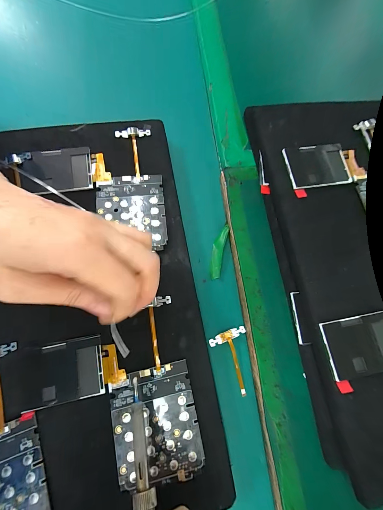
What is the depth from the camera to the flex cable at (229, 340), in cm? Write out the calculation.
Opposite edges: (209, 339), (245, 396)
True size parallel to the image plane ≈ 6.2 cm
Size in the image = √((245 - 209)² + (396 - 339)²) = 67 px
Focal length ≈ 230 px
Depth = focal length × true size / size in the image = 230 × 6.2 / 67 = 21.3 cm
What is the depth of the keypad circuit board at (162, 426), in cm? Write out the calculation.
Opposite edges: (140, 370), (163, 483)
True size parallel to the image plane ≈ 8.6 cm
Size in the image = √((163 - 140)² + (483 - 370)²) = 115 px
Depth = focal length × true size / size in the image = 230 × 8.6 / 115 = 17.2 cm
